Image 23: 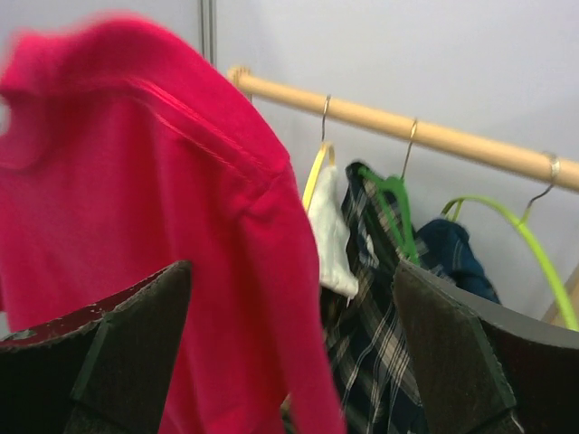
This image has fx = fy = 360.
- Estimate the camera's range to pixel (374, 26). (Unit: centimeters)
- Approx. 62.3 cm
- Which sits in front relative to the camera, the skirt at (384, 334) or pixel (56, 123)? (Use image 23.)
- Pixel (56, 123)
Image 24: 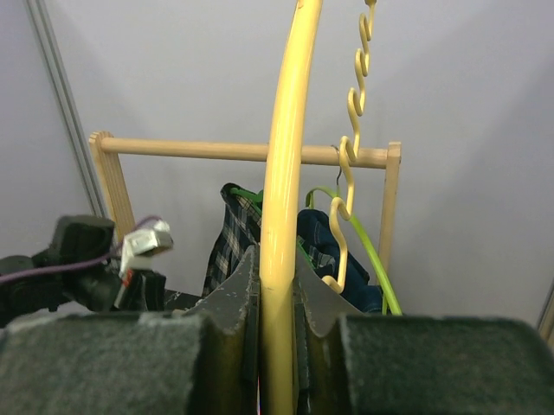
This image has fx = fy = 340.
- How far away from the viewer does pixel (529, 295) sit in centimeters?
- Approx. 72.2 cm
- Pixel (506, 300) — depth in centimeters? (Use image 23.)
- Approx. 67.1 cm
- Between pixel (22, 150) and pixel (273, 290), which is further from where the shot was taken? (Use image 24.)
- Pixel (22, 150)
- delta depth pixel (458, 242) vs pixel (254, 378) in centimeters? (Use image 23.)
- Approx. 36.0 cm
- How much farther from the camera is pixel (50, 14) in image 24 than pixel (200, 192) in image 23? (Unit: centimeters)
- 66.1 cm
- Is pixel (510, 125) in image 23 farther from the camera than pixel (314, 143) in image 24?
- No
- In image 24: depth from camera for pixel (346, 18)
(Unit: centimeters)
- Approx. 60.8 cm
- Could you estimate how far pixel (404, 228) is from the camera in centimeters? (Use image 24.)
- Approx. 74.8 cm
